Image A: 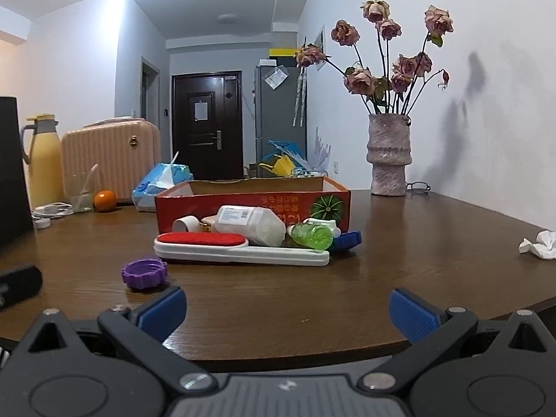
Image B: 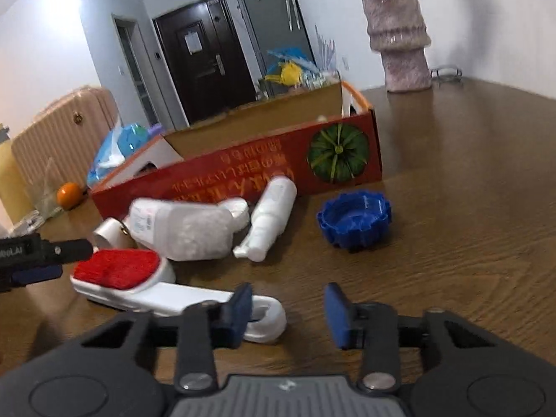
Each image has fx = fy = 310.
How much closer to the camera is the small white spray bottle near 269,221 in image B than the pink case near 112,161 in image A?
523 mm.
